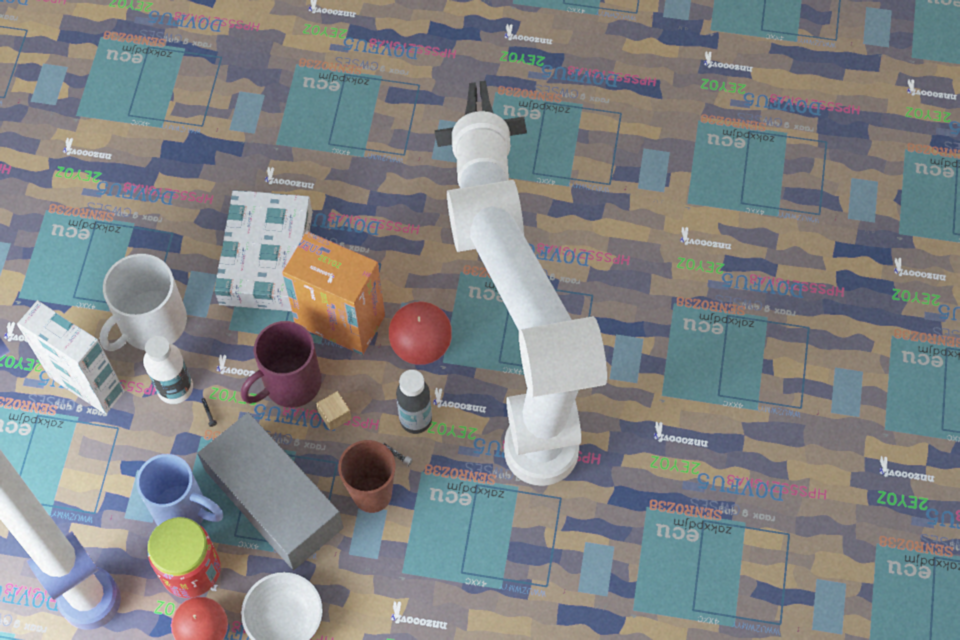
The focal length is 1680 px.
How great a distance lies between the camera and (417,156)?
237.1 cm

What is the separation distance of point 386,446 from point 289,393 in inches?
5.63

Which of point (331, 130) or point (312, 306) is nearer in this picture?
point (312, 306)

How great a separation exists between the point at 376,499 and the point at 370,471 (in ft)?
0.231

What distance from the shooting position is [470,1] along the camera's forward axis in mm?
2482

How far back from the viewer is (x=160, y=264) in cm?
219.2

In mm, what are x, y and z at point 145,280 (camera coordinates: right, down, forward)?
(-449, -53, 2251)

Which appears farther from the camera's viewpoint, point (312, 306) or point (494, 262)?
point (312, 306)

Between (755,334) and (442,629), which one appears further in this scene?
(755,334)

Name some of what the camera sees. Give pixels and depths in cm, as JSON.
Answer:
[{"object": "box", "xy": [71, 356], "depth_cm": 205.8}]

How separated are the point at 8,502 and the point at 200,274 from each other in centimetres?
60.9

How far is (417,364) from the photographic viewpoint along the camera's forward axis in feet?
7.246

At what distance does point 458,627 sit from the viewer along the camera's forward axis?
2085mm

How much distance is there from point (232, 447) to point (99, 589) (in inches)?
9.32

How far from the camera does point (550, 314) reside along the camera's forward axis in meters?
1.782

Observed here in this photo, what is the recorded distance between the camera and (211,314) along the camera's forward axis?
226.9cm

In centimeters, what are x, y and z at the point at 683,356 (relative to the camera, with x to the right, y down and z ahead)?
(27.2, 4.9, 223.8)

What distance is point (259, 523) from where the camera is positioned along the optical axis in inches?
81.67
